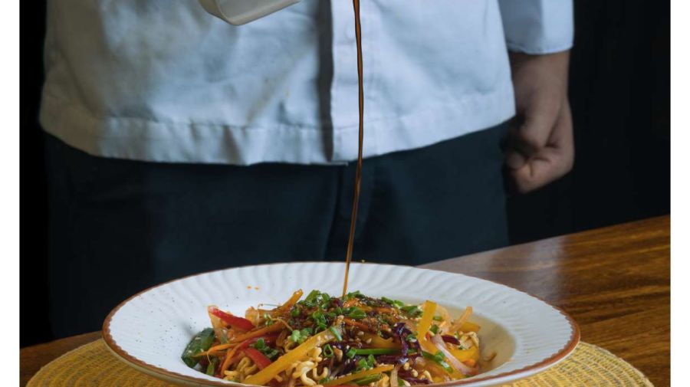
Does the red bell pepper strip at 231,319 lie beyond 60 centimetres of the camera?
(A) Yes
(B) No
(A) Yes
Find the distance between pixel 224,289 and the camera.
(A) 119.9 centimetres
(B) 83.4 centimetres
(C) 58.0 centimetres
(B) 83.4 centimetres
Where along the depth axis is pixel 176,24, counting from the camera?
(A) 105.8 centimetres
(B) 200.8 centimetres
(A) 105.8 centimetres
Is distance camera to pixel 315,43 smaller than 200 centimetres?
(A) Yes
(B) No
(A) Yes
